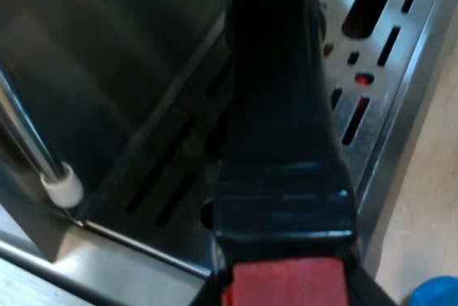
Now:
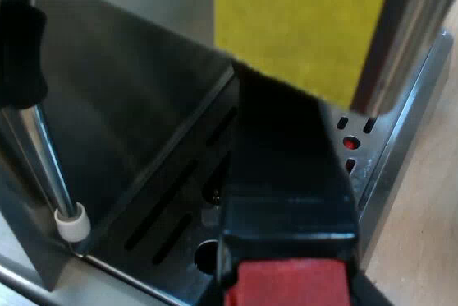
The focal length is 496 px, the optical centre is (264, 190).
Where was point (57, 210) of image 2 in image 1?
[42, 172]
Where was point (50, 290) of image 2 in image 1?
[50, 261]
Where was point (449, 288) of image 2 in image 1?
out of view
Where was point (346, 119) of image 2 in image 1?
[357, 54]
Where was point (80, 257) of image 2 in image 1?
[80, 224]
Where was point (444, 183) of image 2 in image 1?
out of view
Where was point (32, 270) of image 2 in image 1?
[28, 240]
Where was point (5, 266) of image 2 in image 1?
[3, 241]
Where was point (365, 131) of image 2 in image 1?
[380, 63]
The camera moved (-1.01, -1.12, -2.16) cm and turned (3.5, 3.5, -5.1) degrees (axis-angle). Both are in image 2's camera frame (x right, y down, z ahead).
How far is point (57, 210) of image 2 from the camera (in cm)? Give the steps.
In image 1: (42, 172)
Lens distortion: small
Without the rotation = (42, 172) rotated by (-3.5, -3.5, 5.1) degrees = (6, 181)
Shift in x = 6 - 57 = -51 px
Pixels from centre = 6 - 264 = -258 px
Depth = (focal length * move right - pixels from centre * move ahead) / shift = (496 * (-1.01) - (-258) * (-2.16)) / (-51) = (-500.96 - 557.28) / (-51) = -1058.24 / (-51) = 20.7 cm
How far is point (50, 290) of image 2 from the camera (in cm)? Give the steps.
In image 1: (50, 261)
Lens distortion: small
Without the rotation = (50, 261) rotated by (-3.5, -3.5, 5.1) degrees = (4, 273)
Shift in x = 4 - 50 = -46 px
Pixels from centre = 4 - 264 = -260 px
Depth = (focal length * move right - pixels from centre * move ahead) / shift = (496 * (-1.01) - (-260) * (-2.16)) / (-46) = (-500.96 - 561.6) / (-46) = -1062.56 / (-46) = 23.1 cm
